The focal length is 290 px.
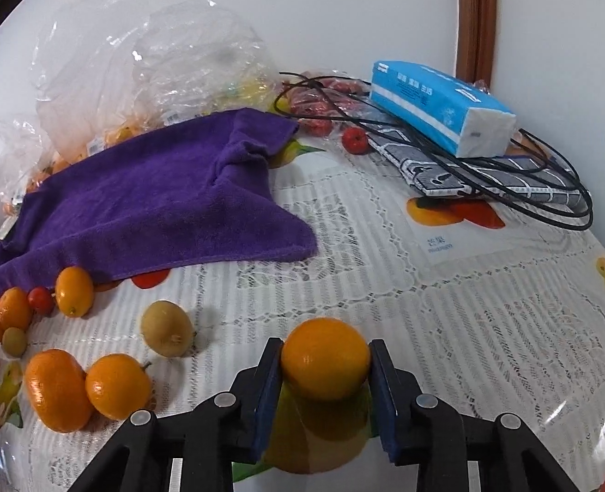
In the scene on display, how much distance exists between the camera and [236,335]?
0.135m

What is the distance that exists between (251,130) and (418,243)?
0.631 ft

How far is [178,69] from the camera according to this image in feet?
0.888

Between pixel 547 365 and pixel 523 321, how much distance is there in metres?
0.029

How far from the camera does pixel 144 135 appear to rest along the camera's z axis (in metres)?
0.304

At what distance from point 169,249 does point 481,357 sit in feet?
0.614

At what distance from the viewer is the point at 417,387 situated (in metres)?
0.076

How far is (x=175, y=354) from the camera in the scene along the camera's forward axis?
0.399ft

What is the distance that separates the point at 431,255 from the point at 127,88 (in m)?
0.441

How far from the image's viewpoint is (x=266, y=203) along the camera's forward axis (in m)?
0.169

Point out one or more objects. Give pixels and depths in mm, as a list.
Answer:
- small orange (324, 357): 94 mm
- tablecloth (482, 330): 119 mm
- purple towel (149, 209): 160 mm

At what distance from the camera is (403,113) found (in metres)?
0.271

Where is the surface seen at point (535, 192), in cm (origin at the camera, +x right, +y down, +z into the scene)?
(20.5, -5.5, 18.8)

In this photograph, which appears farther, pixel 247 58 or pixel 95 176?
pixel 95 176

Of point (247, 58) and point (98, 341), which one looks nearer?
point (98, 341)

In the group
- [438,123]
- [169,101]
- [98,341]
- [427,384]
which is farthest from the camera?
[169,101]

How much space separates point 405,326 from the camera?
0.128m

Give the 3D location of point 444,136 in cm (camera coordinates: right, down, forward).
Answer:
(12.7, -10.5, 22.6)
